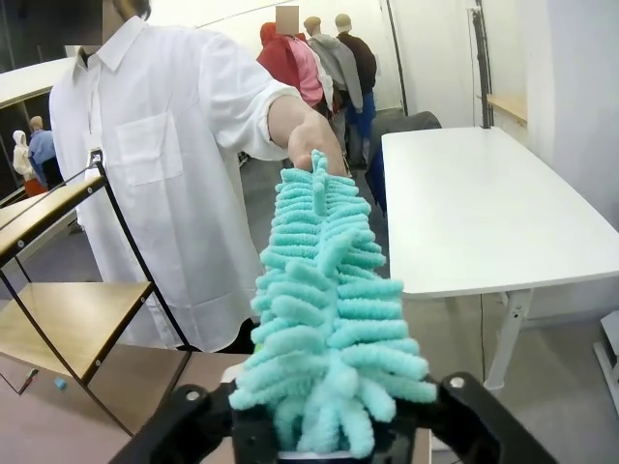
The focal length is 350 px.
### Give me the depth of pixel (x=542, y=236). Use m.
~0.670 metres

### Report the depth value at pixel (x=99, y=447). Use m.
~0.412 metres

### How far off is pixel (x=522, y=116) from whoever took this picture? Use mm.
~1580 millimetres

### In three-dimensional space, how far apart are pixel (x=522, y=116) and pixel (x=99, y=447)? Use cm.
~215.7 centimetres

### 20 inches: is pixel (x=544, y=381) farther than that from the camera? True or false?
True

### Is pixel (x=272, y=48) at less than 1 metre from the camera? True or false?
False

